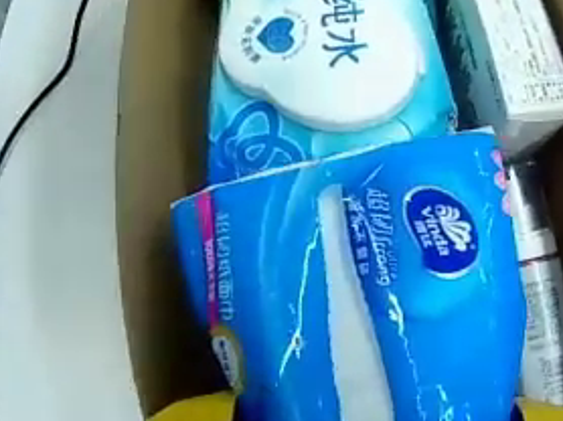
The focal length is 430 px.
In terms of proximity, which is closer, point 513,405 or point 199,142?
point 513,405

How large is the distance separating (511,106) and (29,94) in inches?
11.04

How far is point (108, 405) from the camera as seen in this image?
200 mm

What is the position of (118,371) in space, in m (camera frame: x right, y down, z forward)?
(-0.088, 0.082, 0.202)

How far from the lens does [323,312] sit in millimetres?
87

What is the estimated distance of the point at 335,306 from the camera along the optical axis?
0.285 feet

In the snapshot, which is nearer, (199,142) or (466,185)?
(466,185)

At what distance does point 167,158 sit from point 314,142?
0.052 m

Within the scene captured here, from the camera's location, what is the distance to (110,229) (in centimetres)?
21.4

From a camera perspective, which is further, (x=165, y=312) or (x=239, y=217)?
(x=165, y=312)

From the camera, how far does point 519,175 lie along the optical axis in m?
0.150

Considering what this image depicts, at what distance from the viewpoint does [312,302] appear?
0.088m

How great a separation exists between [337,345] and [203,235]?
41mm

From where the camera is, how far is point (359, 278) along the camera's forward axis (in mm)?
86

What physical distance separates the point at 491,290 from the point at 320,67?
91 mm

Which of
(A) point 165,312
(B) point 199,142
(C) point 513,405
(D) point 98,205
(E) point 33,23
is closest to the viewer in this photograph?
(C) point 513,405

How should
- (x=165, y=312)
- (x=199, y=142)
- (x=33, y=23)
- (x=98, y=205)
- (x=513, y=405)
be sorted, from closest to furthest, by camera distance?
(x=513, y=405)
(x=165, y=312)
(x=199, y=142)
(x=98, y=205)
(x=33, y=23)

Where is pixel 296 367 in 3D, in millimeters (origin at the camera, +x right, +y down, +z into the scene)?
(2, 34, 88)

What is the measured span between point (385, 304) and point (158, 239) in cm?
7.8

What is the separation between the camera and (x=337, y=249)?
8.8 cm

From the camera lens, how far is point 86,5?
0.225 meters

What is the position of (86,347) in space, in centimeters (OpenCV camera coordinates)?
(-10.9, 7.2, 20.8)
